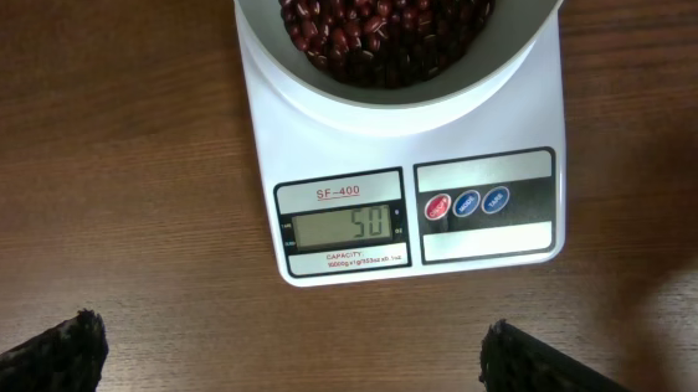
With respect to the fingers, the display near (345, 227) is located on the right.
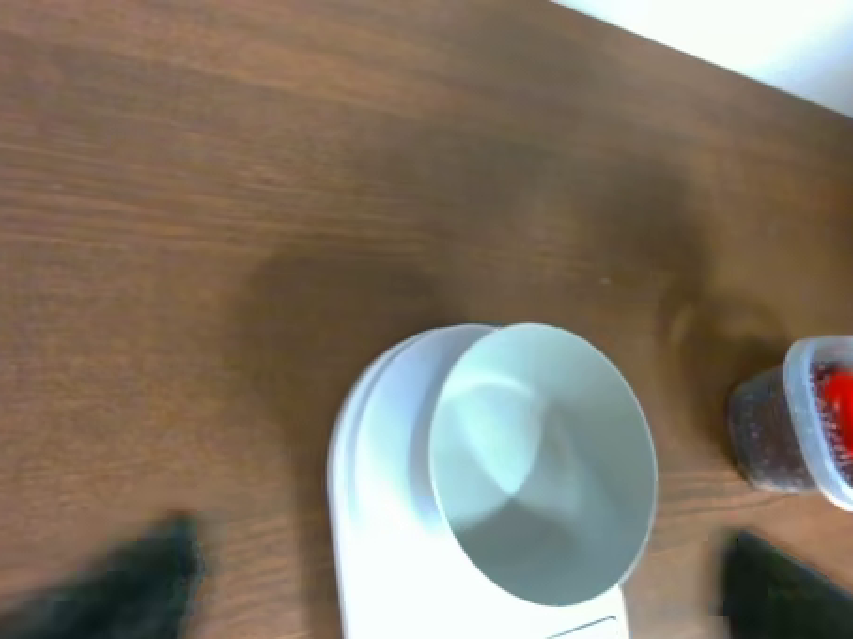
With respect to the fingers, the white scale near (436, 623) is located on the left.
